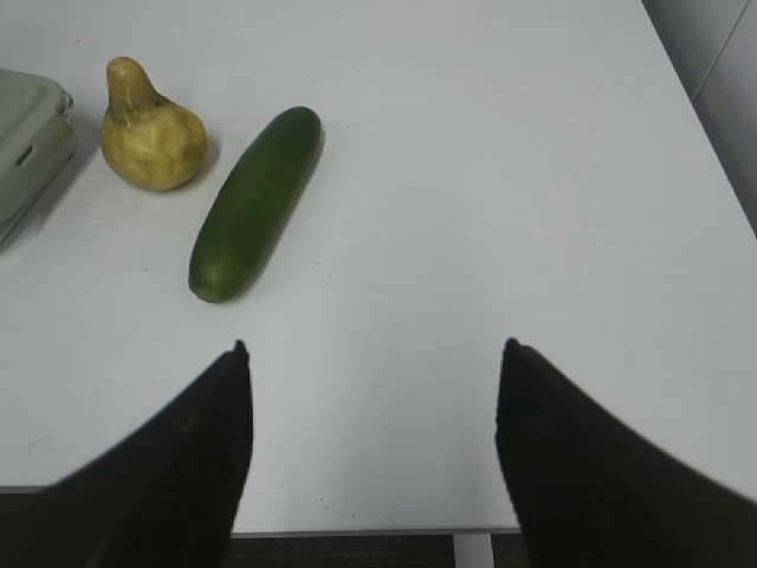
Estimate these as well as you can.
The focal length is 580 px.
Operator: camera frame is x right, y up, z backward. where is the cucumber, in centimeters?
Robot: (-8.4, 4.6, -39.6)
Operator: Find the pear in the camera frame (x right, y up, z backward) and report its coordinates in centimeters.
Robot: (-15.6, 8.5, -40.3)
